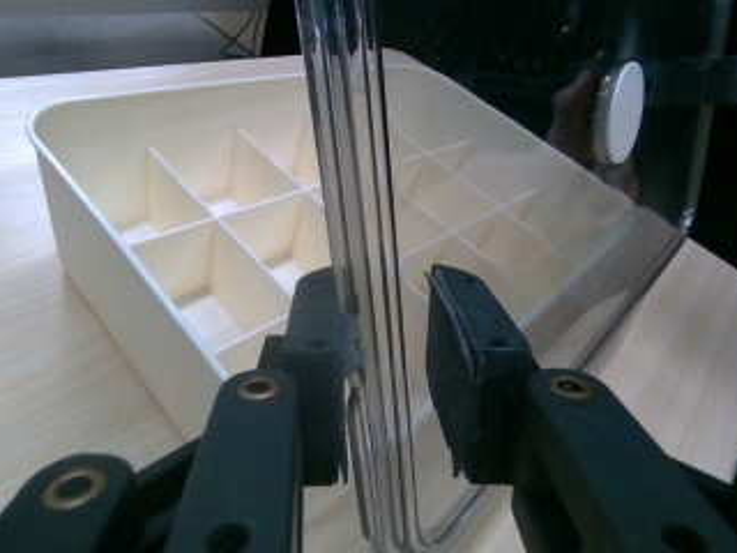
The distance from the surface at [473, 471] to the surface at [669, 321] is 0.374 m.
The picture puts the surface at [56, 95] at a depth of 0.337 m.
As the crow flies, the surface at [219, 314] to the surface at [148, 127] is 0.101 m.
Looking at the surface at [148, 127] and the surface at [473, 471], what sits nearer the lens is the surface at [473, 471].
